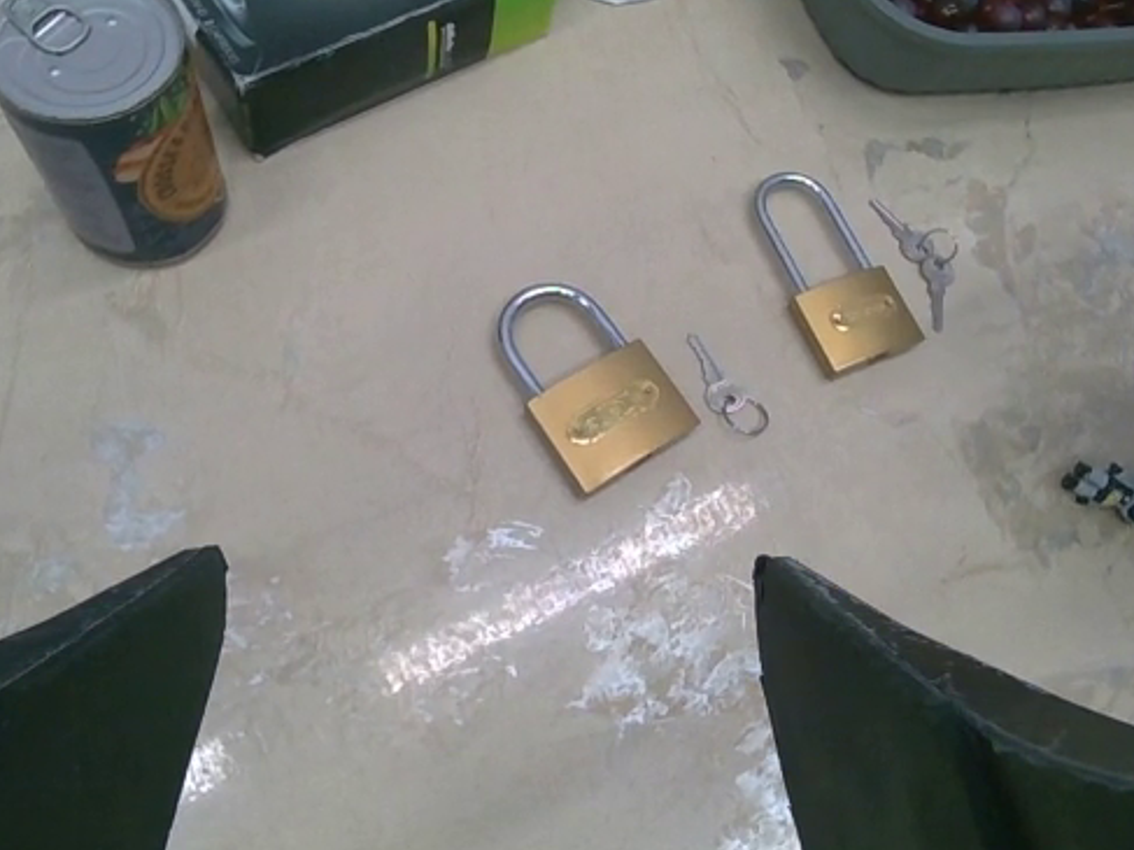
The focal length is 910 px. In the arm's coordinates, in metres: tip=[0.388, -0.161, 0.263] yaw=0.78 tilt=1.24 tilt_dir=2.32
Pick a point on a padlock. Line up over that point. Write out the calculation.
Padlock: pixel (618, 411)
Going straight down, the gripper lands at: (438, 712)
Offset right in the picture ≈ 0.076 m
Offset up in the picture ≈ 0.131 m
Picture right, in the arm's axes = (cos(yaw), sin(yaw)) = (cos(0.78), sin(0.78)) = (0.711, 0.703)
Picture up, in the arm's axes = (-sin(yaw), cos(yaw)) = (-0.703, 0.711)
Move = offset right · picture right + offset up · picture up = 0.076 · (0.711, 0.703) + 0.131 · (-0.703, 0.711) = (-0.038, 0.147) m
New position = tip + move = (0.388, -0.161) + (-0.038, 0.147) = (0.350, -0.014) m
Length of the move = √((-0.038)² + 0.147²) = 0.152 m
Lined up to begin with (within 0.02 m)? 0.152 ≥ 0.02, so no
